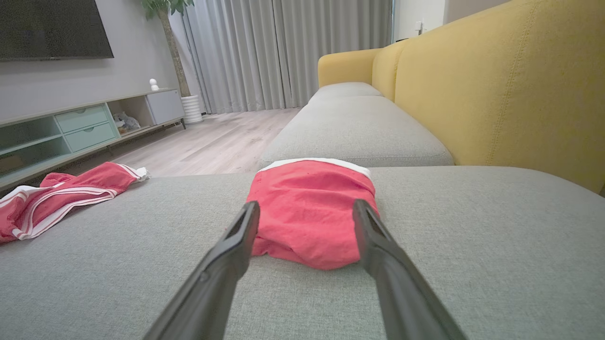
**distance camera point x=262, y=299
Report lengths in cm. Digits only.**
21.0

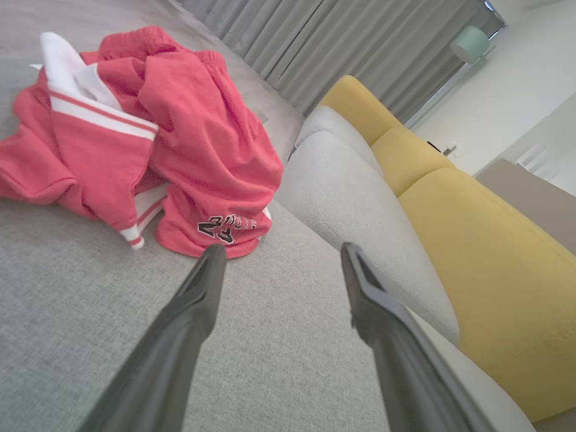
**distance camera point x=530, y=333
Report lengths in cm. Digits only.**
69.4

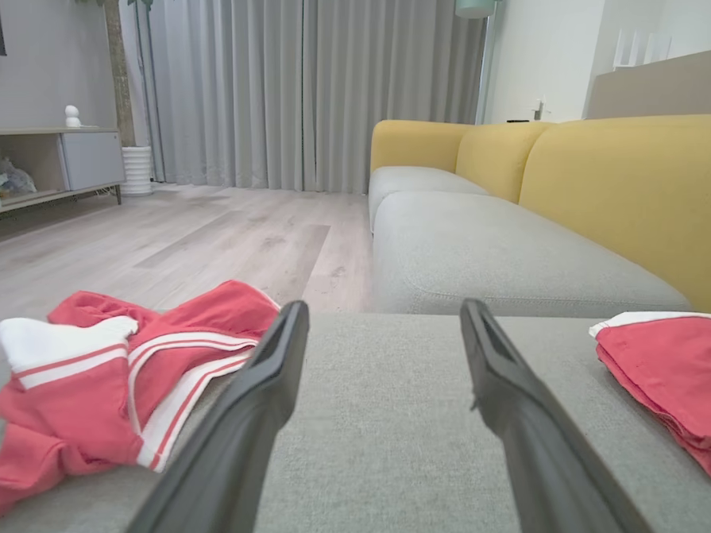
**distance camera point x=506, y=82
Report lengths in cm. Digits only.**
277.9

